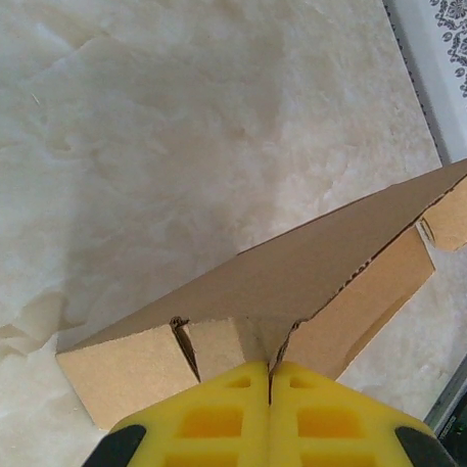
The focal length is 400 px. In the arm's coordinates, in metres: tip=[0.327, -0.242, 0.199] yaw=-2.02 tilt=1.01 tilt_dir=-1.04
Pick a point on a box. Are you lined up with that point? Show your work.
Box: at (308, 295)
Spot straight below the gripper: (49, 373)
Gap right in the image: about 0.007 m
Gap up in the image: about 0.021 m
Image right, in the arm's axes = (cos(yaw), sin(yaw)) = (cos(-2.02), sin(-2.02)) = (-0.434, -0.901)
Image up, in the arm's axes = (-sin(yaw), cos(yaw)) = (0.901, -0.434)
Move = gap right * image right + gap up * image up = 0.007 * (-0.434, -0.901) + 0.021 * (0.901, -0.434) = (0.016, -0.015) m
New position = tip + move = (0.327, -0.242) + (0.016, -0.015) = (0.343, -0.257) m
Distance to move = sqrt(0.016^2 + (-0.015)^2) = 0.022 m
Lined up (within 0.02 m)? 0.022 >= 0.02, so no
